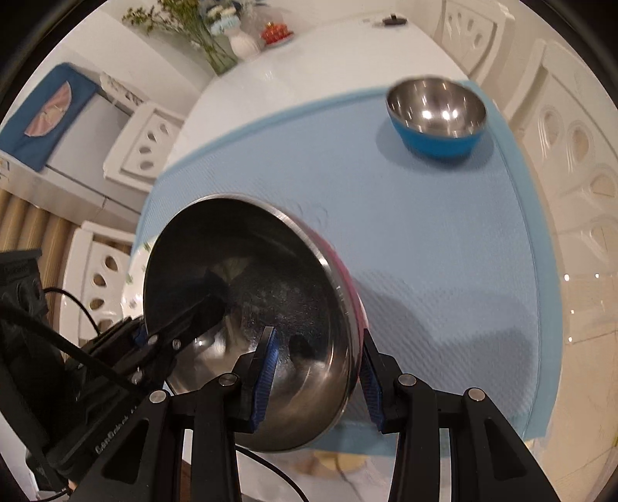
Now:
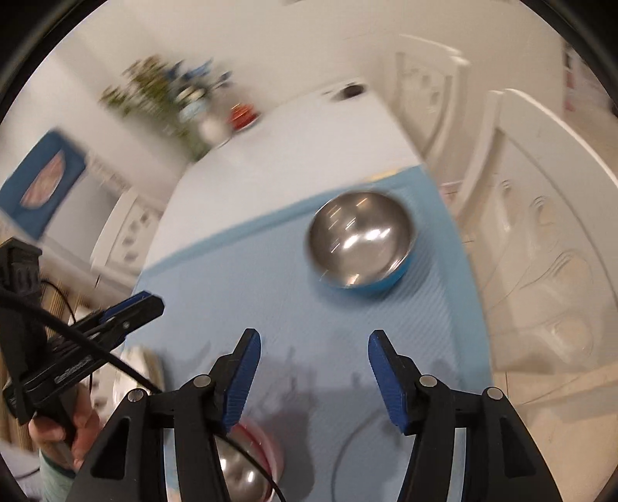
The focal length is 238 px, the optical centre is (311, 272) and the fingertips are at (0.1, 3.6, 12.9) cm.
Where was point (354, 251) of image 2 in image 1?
[427, 121]
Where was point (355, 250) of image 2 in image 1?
[428, 120]
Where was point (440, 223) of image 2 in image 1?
[495, 122]
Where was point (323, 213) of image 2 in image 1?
[398, 86]
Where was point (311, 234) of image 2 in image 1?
[389, 99]
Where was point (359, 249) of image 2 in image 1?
[432, 120]
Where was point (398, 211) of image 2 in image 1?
[470, 96]
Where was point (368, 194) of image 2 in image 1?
[440, 80]
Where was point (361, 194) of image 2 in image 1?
[434, 79]
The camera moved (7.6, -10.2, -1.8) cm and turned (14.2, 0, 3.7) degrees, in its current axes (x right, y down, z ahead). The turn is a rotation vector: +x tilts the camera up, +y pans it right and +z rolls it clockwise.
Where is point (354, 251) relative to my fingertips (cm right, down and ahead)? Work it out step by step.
Match in image 1: (427, 121)
Lens distortion: too large to triangulate
Depth by eye ≈ 27.4 cm
Right of the camera ≈ 5.1 cm
Down from the camera ≈ -2.5 cm
From the fingertips = (right, down, depth) - fingertips = (5.1, -2.5, 27.4) - (0.1, 3.6, 12.9) = (5.0, -6.1, 14.5) cm
If I closed now, would that point be between the fingertips? no
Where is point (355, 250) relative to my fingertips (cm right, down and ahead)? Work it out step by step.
Match in image 1: (428, 120)
Lens distortion: too large to triangulate
Depth by eye ≈ 27.4 cm
Right of the camera = (x - centre x) × depth / focal length = (355 - 311) × 27.4 / 238 = 5.1 cm
Down from the camera = (y - centre y) × depth / focal length = (250 - 272) × 27.4 / 238 = -2.5 cm
From the fingertips = (right, down, depth) - fingertips = (5.1, -2.5, 27.4) - (0.1, 3.6, 12.9) = (5.0, -6.1, 14.5) cm
If I closed now, would that point be between the fingertips? no
